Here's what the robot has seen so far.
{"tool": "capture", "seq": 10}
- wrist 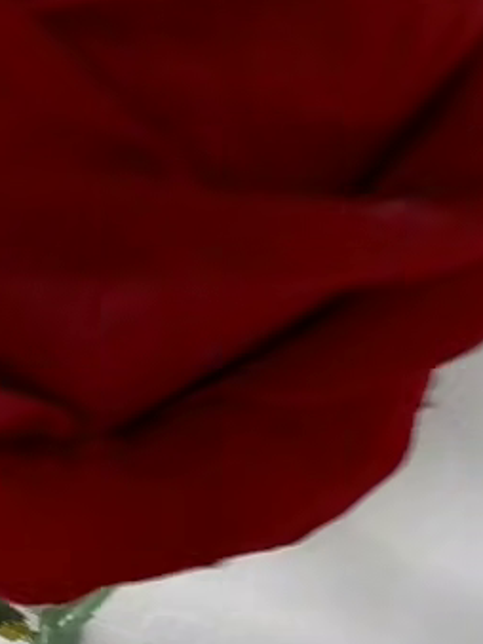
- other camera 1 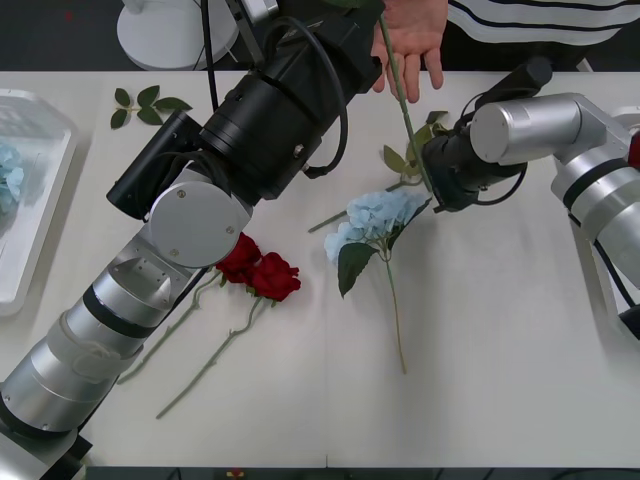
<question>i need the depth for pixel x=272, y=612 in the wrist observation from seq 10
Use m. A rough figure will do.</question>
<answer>Approx. 0.13 meters.</answer>
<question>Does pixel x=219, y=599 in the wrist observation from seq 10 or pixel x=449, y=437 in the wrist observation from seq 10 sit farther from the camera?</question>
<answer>Pixel x=219, y=599 in the wrist observation from seq 10.</answer>
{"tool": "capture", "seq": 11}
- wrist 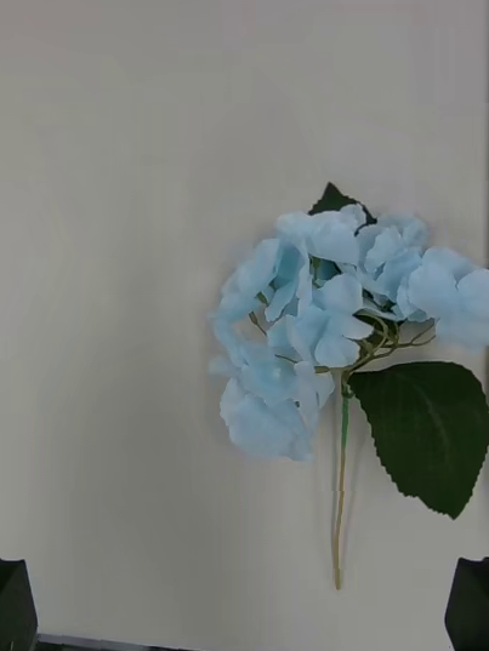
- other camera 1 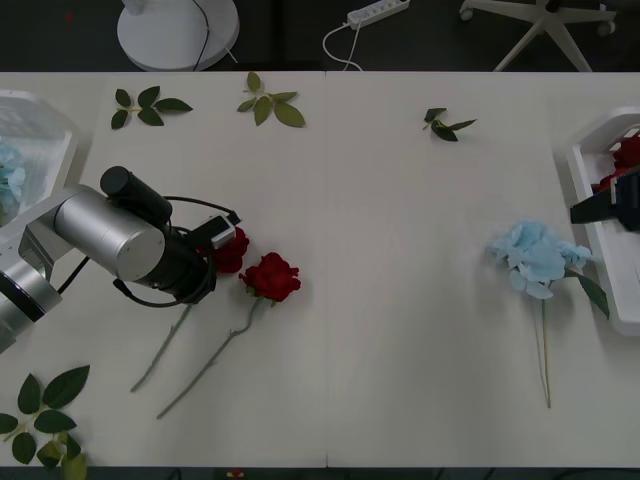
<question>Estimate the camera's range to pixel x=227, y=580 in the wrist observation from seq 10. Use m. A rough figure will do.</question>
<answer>Approx. 0.13 meters.</answer>
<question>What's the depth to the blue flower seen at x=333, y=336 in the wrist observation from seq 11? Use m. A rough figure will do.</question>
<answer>Approx. 0.25 meters.</answer>
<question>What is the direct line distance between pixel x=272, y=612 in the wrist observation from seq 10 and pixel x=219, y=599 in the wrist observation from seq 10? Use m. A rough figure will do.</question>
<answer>Approx. 0.01 meters.</answer>
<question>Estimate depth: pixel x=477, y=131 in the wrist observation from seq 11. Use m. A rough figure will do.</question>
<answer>Approx. 0.29 meters.</answer>
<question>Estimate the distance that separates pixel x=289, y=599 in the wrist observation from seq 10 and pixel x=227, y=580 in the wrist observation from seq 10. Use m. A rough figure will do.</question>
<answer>Approx. 0.01 meters.</answer>
